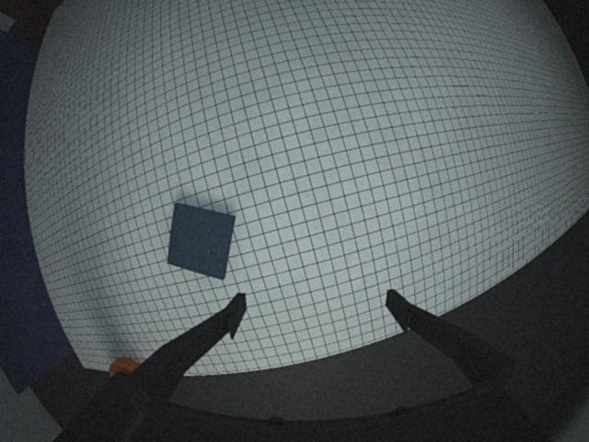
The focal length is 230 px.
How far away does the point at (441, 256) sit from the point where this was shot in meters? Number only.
0.221

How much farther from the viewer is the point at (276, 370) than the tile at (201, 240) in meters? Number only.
0.731

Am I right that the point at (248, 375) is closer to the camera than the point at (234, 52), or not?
no

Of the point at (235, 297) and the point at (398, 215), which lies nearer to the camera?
point at (235, 297)

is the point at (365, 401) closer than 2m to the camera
yes

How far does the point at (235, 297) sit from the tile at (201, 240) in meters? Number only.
0.092

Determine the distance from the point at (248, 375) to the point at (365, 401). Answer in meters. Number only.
0.668

